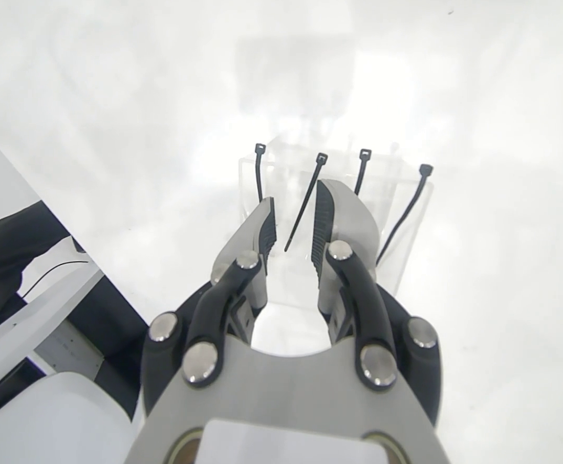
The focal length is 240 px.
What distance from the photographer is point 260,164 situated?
15.7 centimetres

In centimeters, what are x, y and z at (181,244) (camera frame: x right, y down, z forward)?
(-8.7, 0.9, 21.2)

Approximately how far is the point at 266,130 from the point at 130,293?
0.737ft

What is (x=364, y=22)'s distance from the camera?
0.105 m

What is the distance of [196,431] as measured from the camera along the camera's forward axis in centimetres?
5.5

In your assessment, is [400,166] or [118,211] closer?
[400,166]

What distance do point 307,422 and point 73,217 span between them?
26.2cm

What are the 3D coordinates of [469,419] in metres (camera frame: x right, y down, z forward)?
(0.177, 0.172, 0.240)

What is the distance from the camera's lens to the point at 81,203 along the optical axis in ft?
0.694

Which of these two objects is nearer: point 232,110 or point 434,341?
point 434,341

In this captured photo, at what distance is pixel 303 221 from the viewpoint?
17.3 centimetres

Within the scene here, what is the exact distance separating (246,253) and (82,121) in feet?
0.590

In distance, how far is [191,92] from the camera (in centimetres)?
14.2

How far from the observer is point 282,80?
127 mm

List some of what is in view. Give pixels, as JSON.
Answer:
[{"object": "clear holder", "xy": [288, 163]}]

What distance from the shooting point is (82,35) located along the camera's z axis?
0.138m

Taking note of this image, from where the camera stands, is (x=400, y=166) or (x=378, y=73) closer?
(x=378, y=73)

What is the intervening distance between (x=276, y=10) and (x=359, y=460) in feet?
0.568
